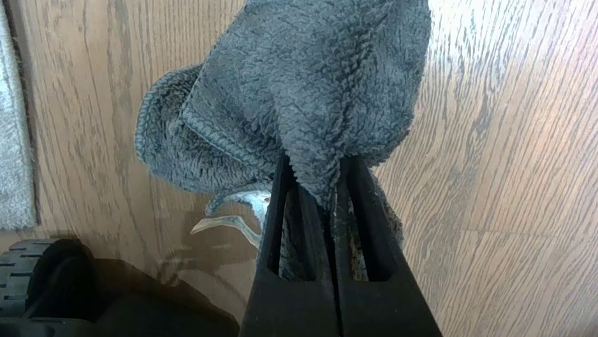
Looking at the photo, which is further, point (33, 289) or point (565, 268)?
point (565, 268)

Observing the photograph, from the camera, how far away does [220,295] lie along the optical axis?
56.3 cm

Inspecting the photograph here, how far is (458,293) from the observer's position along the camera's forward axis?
0.558 metres

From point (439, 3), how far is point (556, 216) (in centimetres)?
30.0

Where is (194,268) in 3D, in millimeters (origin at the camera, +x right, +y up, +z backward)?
(-140, -132, -544)

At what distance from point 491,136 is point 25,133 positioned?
52.9 cm

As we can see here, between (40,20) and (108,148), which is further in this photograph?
(108,148)

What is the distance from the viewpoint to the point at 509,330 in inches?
23.13

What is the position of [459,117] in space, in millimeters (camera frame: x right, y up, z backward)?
(176, 56, -457)

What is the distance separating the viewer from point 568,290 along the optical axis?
55.7cm

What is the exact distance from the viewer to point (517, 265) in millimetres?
541

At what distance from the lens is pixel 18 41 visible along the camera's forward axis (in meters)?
0.425

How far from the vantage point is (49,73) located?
0.440m

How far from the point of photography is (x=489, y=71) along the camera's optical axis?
436mm

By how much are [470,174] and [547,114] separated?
10.2 cm

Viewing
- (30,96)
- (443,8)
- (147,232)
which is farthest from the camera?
(147,232)

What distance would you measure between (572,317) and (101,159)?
656 millimetres
